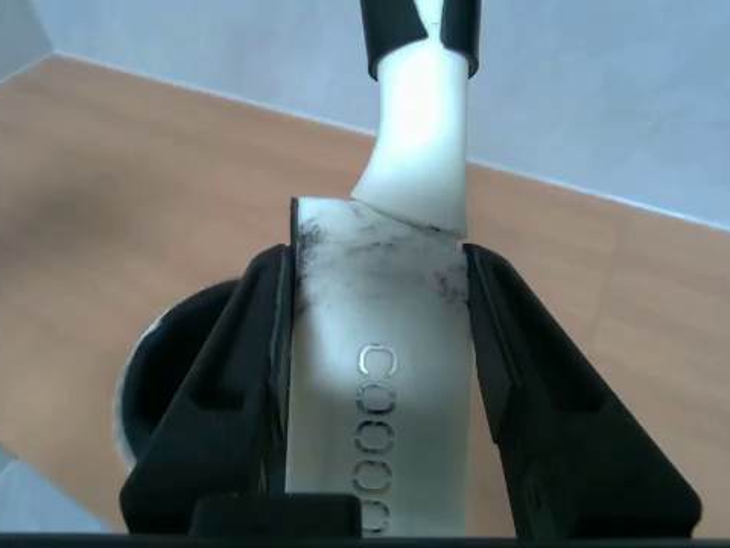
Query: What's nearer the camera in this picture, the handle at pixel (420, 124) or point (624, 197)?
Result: The handle at pixel (420, 124), it seems.
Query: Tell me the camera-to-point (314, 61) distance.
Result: I'd say 27.1 inches.
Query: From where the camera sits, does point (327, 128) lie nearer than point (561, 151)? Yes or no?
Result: no
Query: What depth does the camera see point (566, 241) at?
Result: Point (566, 241) sits about 23.9 inches away.
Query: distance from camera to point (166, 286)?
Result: It's roughly 23.3 inches from the lens.
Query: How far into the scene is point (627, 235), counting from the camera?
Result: It's roughly 24.4 inches from the lens.
